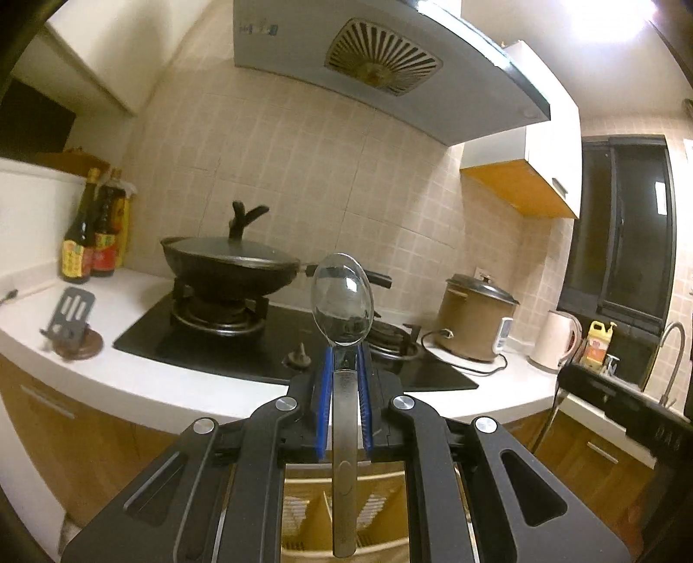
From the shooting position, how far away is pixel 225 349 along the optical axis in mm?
420

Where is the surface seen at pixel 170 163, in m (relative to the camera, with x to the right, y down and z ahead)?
(-0.564, -0.398, 0.653)

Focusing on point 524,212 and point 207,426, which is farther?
point 524,212

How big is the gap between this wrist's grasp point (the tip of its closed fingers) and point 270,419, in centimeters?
6.4

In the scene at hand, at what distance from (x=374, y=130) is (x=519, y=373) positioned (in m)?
0.99

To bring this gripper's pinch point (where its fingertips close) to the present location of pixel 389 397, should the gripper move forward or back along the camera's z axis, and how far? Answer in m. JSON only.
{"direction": "back", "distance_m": 0.048}

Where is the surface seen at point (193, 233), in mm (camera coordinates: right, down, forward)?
(-483, -169, 732)

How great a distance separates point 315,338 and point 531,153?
932 millimetres

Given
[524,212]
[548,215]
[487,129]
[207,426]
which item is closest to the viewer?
[207,426]

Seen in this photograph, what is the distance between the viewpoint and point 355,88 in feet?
2.45

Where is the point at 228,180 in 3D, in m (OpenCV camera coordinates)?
(-0.369, -0.335, 0.735)

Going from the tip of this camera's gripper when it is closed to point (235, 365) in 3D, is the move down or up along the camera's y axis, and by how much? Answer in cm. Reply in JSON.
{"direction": "down", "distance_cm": 8.9}

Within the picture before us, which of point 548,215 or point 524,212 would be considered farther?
point 524,212

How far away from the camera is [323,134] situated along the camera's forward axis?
796 mm

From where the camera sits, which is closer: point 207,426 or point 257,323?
point 207,426

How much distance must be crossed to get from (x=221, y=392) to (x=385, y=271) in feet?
2.51

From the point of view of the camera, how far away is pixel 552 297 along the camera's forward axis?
111.3 centimetres

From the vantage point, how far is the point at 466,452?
0.199 ft

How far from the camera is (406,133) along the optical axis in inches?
34.84

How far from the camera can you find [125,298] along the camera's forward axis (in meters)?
0.45

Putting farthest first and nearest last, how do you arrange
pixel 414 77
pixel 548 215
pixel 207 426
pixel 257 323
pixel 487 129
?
pixel 548 215 → pixel 487 129 → pixel 414 77 → pixel 257 323 → pixel 207 426

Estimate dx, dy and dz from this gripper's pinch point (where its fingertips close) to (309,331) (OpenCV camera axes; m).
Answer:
(-0.090, 0.075, 0.517)

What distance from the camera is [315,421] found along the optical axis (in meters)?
0.07

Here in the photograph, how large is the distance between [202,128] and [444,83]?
2.513 feet

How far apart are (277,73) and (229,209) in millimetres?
519

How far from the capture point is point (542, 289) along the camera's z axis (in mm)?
1071

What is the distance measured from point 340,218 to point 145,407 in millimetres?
783
